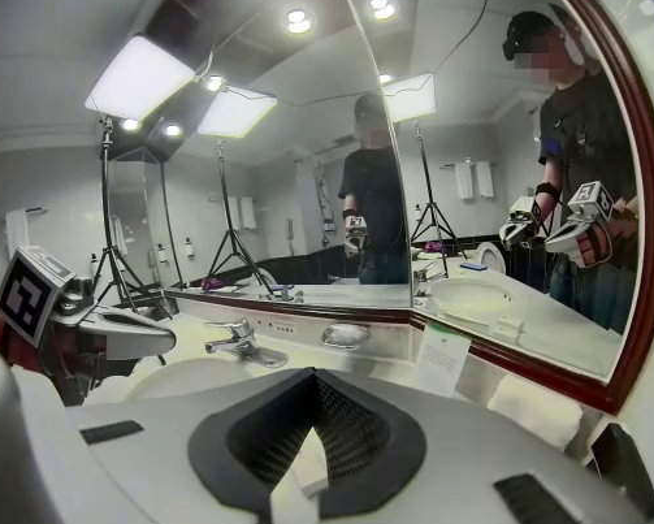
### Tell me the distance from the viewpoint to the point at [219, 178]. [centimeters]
Approximately 177.6cm

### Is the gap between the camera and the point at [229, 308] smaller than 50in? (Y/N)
Y

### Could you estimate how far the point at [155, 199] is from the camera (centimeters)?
Approximately 126.8cm

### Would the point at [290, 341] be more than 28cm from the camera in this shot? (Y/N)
Y

